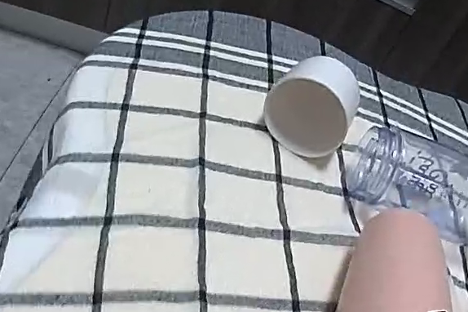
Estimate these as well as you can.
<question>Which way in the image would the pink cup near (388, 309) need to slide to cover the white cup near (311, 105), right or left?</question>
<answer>left</answer>
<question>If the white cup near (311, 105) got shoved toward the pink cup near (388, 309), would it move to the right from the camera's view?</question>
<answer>yes</answer>
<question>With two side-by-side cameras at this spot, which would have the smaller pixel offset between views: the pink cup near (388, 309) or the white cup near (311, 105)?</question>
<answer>the white cup</answer>
